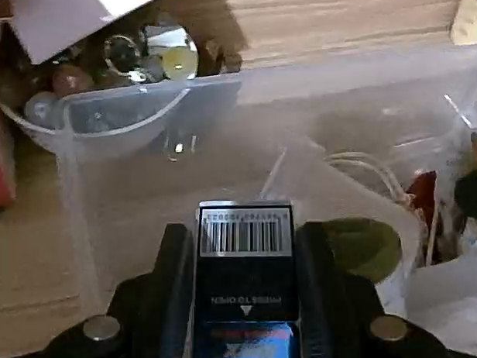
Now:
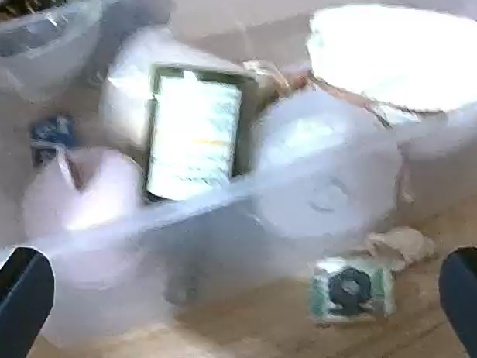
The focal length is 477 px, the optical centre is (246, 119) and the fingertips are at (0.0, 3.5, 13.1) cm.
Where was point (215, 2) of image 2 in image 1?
[322, 88]
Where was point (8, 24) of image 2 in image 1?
[86, 92]
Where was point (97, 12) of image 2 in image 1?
[188, 88]
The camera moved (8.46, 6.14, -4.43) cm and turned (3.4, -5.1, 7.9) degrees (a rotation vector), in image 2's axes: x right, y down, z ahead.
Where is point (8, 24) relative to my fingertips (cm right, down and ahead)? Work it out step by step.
In image 1: (86, 92)
Lens distortion: too large to triangulate
Estimated depth: about 23.4 cm
Right of the camera: about -13.0 cm
Down from the camera: about -5.2 cm
From the fingertips = (right, down, depth) - fingertips = (-13.0, -5.2, 23.4) - (0.0, 3.5, 13.1) = (-13.0, -8.7, 10.3) cm
Between the fingers? no
